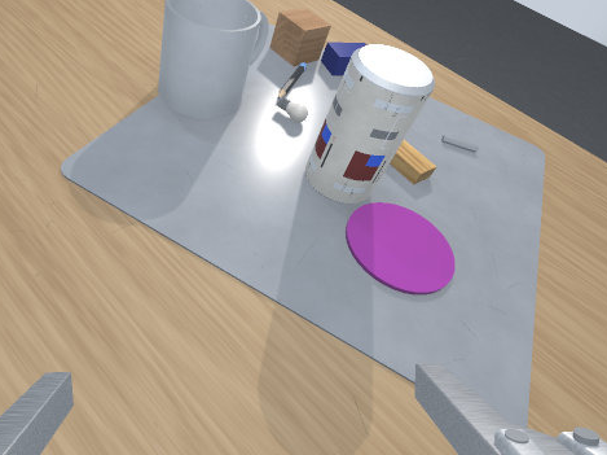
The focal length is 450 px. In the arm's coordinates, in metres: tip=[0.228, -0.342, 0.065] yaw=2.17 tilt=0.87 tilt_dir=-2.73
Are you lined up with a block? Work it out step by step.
Block: pixel (412, 163)
Spot straight below the gripper: below the image
Error right in the image ≈ 0.202 m
Error up in the image ≈ 0.280 m
Image right, in the arm's axes = (cos(yaw), sin(yaw)) = (cos(2.17), sin(2.17)) = (-0.564, 0.826)
Image up, in the arm's axes = (-sin(yaw), cos(yaw)) = (-0.826, -0.564)
Move = error right · image right + error up · image up = 0.202 · (-0.564, 0.826) + 0.280 · (-0.826, -0.564) = (-0.345, 0.009) m
Goal = tip + move = (0.228, -0.342) + (-0.345, 0.009) = (-0.117, -0.333) m
Length of the move = √((-0.345)² + 0.009²) = 0.345 m
Lined up (within 0.02 m)? 0.345 ≥ 0.02, so no
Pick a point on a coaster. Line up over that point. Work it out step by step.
Coaster: pixel (400, 248)
Spot straight below the gripper: below the image
Error right in the image ≈ 0.167 m
Error up in the image ≈ 0.178 m
Image right, in the arm's axes = (cos(yaw), sin(yaw)) = (cos(2.17), sin(2.17)) = (-0.564, 0.826)
Image up, in the arm's axes = (-sin(yaw), cos(yaw)) = (-0.826, -0.564)
Move = error right · image right + error up · image up = 0.167 · (-0.564, 0.826) + 0.178 · (-0.826, -0.564) = (-0.241, 0.038) m
Goal = tip + move = (0.228, -0.342) + (-0.241, 0.038) = (-0.013, -0.304) m
Length of the move = √((-0.241)² + 0.038²) = 0.244 m
Lined up already (within 0.02 m)? 0.244 ≥ 0.02, so no
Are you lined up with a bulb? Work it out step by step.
Bulb: pixel (293, 109)
Spot straight below the gripper: below the image
Error right in the image ≈ 0.086 m
Error up in the image ≈ 0.339 m
Image right, in the arm's axes = (cos(yaw), sin(yaw)) = (cos(2.17), sin(2.17)) = (-0.564, 0.826)
Image up, in the arm's axes = (-sin(yaw), cos(yaw)) = (-0.826, -0.564)
Move = error right · image right + error up · image up = 0.086 · (-0.564, 0.826) + 0.339 · (-0.826, -0.564) = (-0.329, -0.120) m
Goal = tip + move = (0.228, -0.342) + (-0.329, -0.120) = (-0.101, -0.462) m
Length of the move = √((-0.329)² + (-0.120)²) = 0.350 m
Lined up (within 0.02 m)? 0.350 ≥ 0.02, so no
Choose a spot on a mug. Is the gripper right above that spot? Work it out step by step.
Mug: pixel (207, 55)
Spot straight below the gripper: below the image
Error right in the image ≈ -0.010 m
Error up in the image ≈ 0.318 m
Image right, in the arm's axes = (cos(yaw), sin(yaw)) = (cos(2.17), sin(2.17)) = (-0.564, 0.826)
Image up, in the arm's axes = (-sin(yaw), cos(yaw)) = (-0.826, -0.564)
Move = error right · image right + error up · image up = -0.010 · (-0.564, 0.826) + 0.318 · (-0.826, -0.564) = (-0.257, -0.188) m
Goal = tip + move = (0.228, -0.342) + (-0.257, -0.188) = (-0.029, -0.530) m
Length of the move = √((-0.257)² + (-0.188)²) = 0.318 m
Lined up (within 0.02 m)? 0.318 ≥ 0.02, so no
